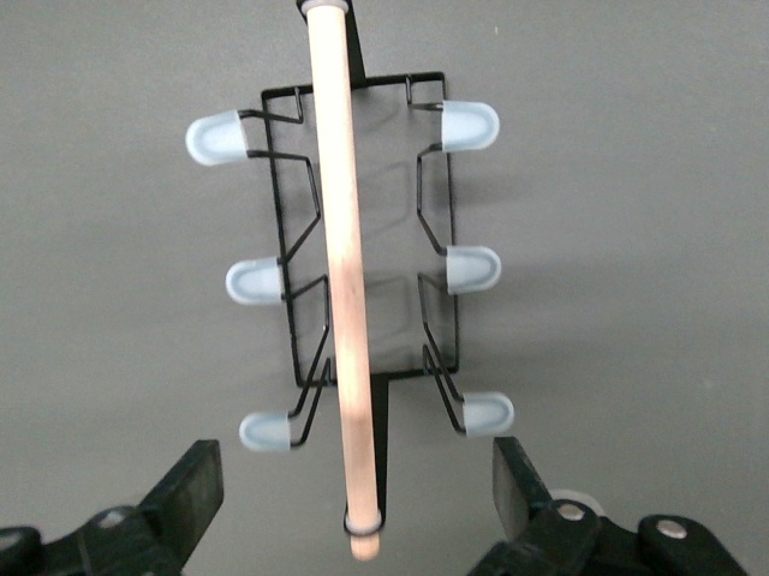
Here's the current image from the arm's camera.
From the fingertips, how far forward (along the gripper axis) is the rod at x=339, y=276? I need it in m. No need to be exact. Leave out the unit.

0.03

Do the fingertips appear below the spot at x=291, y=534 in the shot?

no

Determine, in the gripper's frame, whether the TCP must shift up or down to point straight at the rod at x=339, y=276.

up

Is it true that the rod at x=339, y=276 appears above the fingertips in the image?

yes

